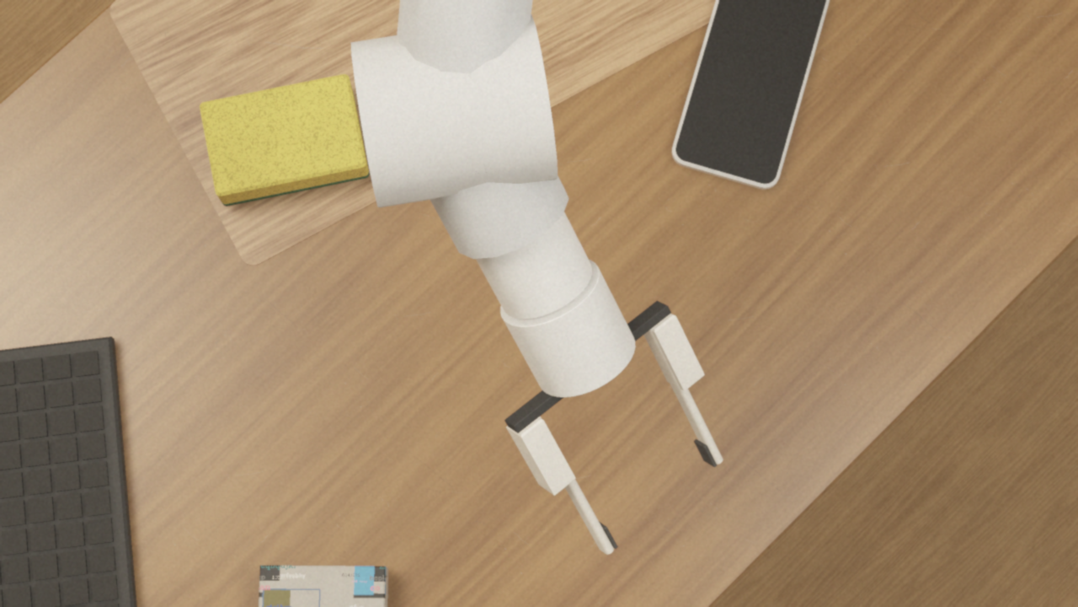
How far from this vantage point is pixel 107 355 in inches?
51.23

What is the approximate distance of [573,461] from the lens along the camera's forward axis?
51.32 inches

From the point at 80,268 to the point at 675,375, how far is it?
467 millimetres

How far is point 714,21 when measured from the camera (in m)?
1.354

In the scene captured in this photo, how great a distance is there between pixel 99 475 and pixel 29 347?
0.333 feet

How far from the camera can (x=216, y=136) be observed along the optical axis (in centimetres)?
131.1

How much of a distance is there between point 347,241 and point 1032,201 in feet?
1.574

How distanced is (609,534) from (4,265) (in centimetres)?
49.7

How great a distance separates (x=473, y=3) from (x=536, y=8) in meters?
0.444

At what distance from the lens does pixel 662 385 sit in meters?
1.314

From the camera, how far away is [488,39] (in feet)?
3.068

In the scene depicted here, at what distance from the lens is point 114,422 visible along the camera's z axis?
1.292 metres

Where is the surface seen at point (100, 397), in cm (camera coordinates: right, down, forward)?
(-29.6, 6.3, 129.3)

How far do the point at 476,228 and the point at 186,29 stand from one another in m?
0.465

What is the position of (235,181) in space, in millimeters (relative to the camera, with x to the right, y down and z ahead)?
(-207, -83, 1305)

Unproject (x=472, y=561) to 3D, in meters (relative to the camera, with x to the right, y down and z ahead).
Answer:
(-0.045, 0.174, 1.290)

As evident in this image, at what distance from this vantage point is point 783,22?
135.5 centimetres

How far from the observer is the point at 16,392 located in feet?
4.250
